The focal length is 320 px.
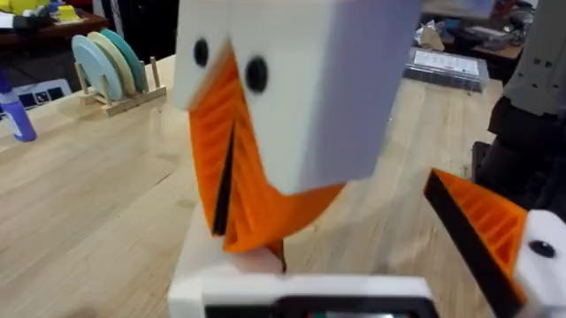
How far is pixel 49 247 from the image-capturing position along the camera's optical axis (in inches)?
13.17

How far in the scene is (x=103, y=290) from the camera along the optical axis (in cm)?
30.1

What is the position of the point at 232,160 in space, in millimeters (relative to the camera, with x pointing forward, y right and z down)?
(141, -21, -1)

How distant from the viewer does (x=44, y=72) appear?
6.812 ft

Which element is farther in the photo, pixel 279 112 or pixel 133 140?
pixel 133 140

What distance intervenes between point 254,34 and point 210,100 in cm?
5.3

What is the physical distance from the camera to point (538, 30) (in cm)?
33.0

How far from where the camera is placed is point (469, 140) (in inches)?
22.76

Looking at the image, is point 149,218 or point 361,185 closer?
point 149,218

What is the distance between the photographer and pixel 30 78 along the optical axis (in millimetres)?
1950

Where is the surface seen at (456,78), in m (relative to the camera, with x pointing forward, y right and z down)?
(0.755, 0.413, -0.198)

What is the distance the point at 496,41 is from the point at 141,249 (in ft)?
5.157

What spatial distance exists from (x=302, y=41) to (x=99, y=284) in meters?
0.318

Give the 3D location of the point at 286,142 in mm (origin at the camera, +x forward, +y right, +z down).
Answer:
(97, 2, -6)

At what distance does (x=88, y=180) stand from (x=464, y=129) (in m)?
0.632

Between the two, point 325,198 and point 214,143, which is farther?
point 214,143

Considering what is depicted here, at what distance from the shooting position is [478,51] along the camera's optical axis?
1315 mm

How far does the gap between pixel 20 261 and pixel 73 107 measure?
33.9 centimetres

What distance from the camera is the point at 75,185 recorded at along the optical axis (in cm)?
41.0

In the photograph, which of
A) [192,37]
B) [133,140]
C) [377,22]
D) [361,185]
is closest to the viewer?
[377,22]

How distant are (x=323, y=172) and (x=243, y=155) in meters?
0.042

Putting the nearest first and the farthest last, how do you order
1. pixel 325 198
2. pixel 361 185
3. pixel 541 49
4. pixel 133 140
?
pixel 325 198 → pixel 541 49 → pixel 361 185 → pixel 133 140

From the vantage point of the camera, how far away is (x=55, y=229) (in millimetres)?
354
